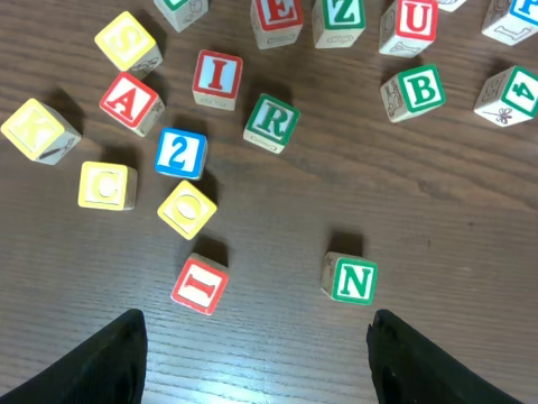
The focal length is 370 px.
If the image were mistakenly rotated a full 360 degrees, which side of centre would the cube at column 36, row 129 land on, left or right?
left
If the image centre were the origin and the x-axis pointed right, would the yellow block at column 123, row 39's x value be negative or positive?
negative
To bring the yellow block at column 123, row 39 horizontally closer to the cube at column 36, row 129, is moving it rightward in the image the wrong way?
yes
